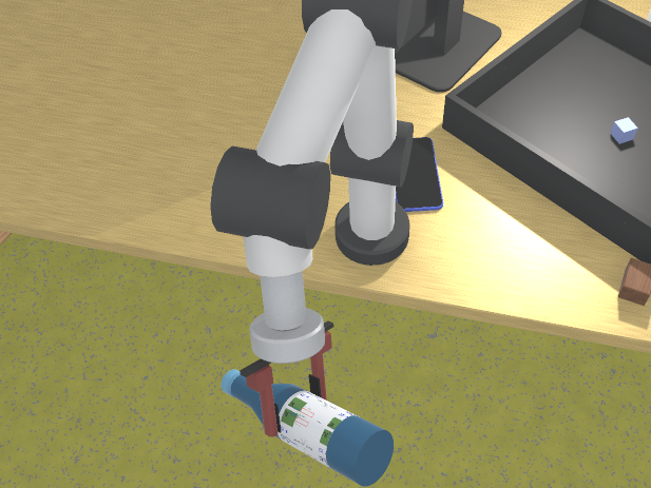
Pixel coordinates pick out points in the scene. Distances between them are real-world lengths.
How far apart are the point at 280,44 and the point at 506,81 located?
0.432 m

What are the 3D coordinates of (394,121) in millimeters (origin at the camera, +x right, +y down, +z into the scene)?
(84, -149, 908)

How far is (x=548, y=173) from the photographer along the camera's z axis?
3.734 feet

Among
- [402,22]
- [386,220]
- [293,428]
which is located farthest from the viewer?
[386,220]

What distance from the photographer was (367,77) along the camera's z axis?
0.800m

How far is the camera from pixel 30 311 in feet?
7.166

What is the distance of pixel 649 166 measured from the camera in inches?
47.29

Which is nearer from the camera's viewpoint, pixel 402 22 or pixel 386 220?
pixel 402 22

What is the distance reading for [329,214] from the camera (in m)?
1.177

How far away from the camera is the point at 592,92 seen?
1.309 meters

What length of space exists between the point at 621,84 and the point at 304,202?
2.876 ft

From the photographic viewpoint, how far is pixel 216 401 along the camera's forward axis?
6.524 ft

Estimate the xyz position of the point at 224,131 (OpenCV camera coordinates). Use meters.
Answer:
(-0.174, -0.194, 1.296)

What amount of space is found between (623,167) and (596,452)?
938mm

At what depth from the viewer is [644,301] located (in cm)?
104.2

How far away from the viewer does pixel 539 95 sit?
4.297 feet

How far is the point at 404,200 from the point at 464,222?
3.97 inches

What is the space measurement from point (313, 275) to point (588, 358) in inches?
46.62

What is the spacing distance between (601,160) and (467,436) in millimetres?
932

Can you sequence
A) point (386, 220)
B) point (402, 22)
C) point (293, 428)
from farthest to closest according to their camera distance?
1. point (386, 220)
2. point (293, 428)
3. point (402, 22)

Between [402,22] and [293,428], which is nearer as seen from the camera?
[402,22]

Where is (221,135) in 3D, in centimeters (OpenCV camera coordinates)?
(-17.8, -18.6, 129.0)
